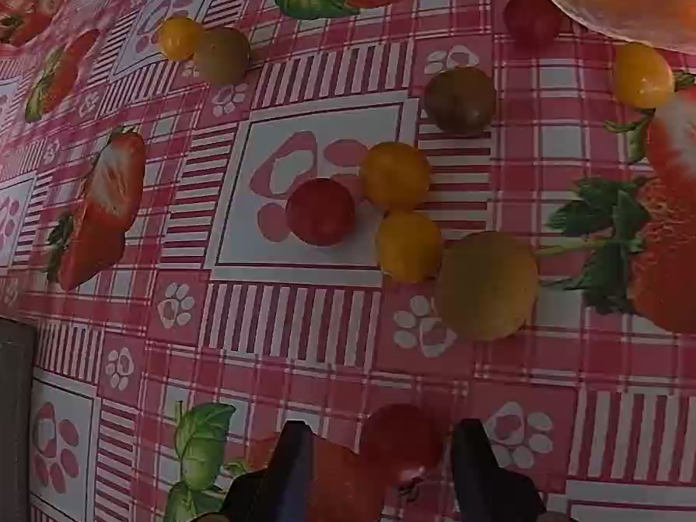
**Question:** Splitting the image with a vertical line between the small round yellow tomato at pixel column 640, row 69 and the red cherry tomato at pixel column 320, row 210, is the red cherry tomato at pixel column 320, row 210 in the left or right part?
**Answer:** Left.

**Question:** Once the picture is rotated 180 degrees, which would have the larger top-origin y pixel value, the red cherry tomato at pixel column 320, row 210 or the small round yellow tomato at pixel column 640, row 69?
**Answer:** The small round yellow tomato.

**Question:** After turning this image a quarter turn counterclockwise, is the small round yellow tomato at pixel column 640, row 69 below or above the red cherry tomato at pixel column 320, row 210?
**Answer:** Above.

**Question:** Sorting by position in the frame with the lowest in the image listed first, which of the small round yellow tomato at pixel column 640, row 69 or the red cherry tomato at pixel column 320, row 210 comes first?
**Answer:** The red cherry tomato.

